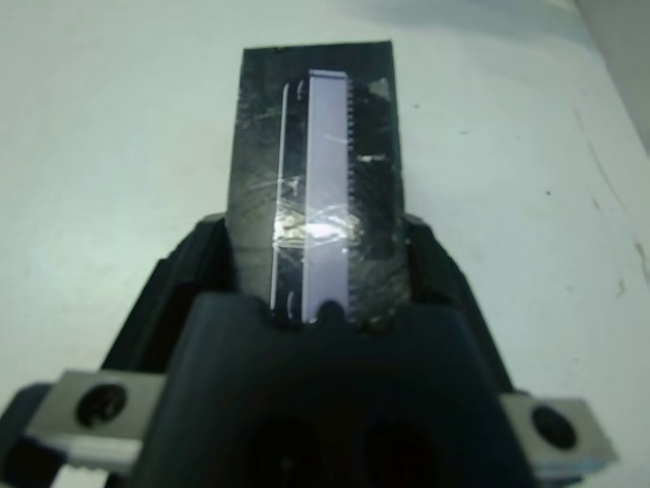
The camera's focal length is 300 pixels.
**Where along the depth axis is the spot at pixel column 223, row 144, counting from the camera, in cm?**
15.6 centimetres

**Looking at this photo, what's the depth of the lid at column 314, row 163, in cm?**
10.1 centimetres

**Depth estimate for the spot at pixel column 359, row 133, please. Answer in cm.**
10.3 centimetres

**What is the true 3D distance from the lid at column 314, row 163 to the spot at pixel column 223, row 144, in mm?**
76 millimetres

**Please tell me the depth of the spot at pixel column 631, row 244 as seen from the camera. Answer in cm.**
16.6 centimetres

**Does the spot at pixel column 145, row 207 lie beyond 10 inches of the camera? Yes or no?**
no

